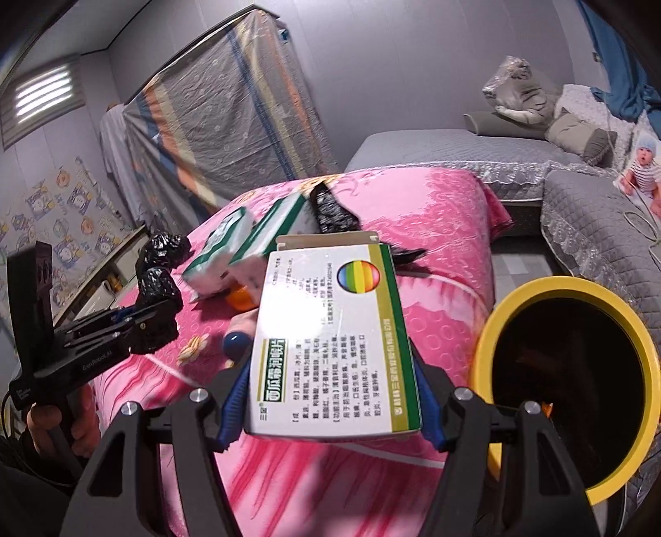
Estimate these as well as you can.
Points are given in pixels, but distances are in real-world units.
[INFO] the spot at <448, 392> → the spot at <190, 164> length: 208 centimetres
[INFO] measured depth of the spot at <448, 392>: 8 centimetres
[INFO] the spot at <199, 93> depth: 119 centimetres
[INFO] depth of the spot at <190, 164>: 157 centimetres
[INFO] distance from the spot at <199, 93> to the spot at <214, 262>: 171 centimetres
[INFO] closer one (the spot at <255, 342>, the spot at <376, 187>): the spot at <255, 342>
